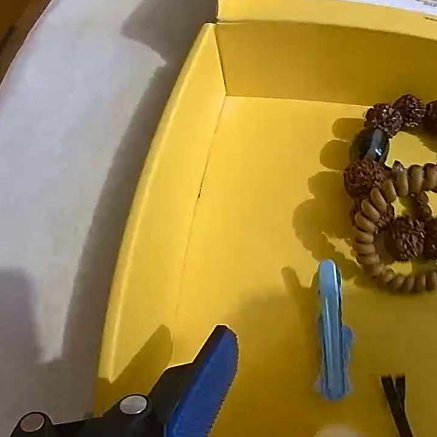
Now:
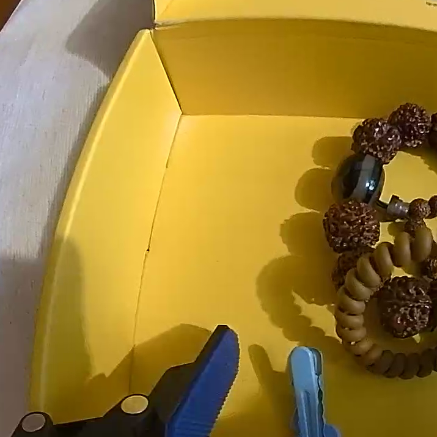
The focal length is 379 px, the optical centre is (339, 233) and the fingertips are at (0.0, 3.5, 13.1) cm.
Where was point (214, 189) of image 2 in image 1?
[255, 152]
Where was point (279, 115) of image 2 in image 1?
[305, 99]
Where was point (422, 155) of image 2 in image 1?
[418, 134]
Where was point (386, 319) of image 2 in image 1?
[390, 244]
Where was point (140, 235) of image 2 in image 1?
[193, 186]
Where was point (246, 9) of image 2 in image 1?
[287, 15]
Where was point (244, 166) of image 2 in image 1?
[279, 136]
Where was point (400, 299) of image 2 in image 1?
[401, 228]
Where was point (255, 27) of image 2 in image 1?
[295, 29]
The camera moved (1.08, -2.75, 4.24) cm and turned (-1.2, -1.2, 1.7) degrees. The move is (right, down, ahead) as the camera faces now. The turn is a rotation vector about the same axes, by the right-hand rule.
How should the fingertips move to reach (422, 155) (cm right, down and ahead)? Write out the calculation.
Match in image 1: (418, 134)
Lens distortion: too large to triangulate
Estimated depth ≈ 16.4 cm
Right of the camera ≈ 3.7 cm
Down from the camera ≈ -3.5 cm
From the fingertips = (right, down, depth) - fingertips = (3.7, -3.5, 16.4) - (0.0, 3.5, 13.1) = (3.7, -7.0, 3.3) cm
Between the fingers? no
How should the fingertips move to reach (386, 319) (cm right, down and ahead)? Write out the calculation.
Match in image 1: (390, 244)
Lens distortion: small
Corrected for the turn = (390, 244) rotated by (1.2, 1.2, -1.7) degrees = (398, 234)
Shift in y = 234 - 319 = -85 px
Pixels from centre = 234 - 233 = 1 px
Depth = (focal length * move down - pixels from centre * move ahead) / shift = (379 * (-2.75) - 1 * 4.24) / (-85) = (-1042.25 - 4.24) / (-85) = -1046.49 / (-85) = 12.3 cm
Right of the camera = (x - centre x) * depth / focal length = (386 - 339) * 12.3 / 379 = 1.5 cm
Down from the camera = (y - centre y) * depth / focal length = (319 - 233) * 12.3 / 379 = 2.8 cm
From the fingertips = (right, down, depth) - fingertips = (1.5, 2.8, 12.3) - (0.0, 3.5, 13.1) = (1.5, -0.7, -0.8) cm
Between the fingers? yes
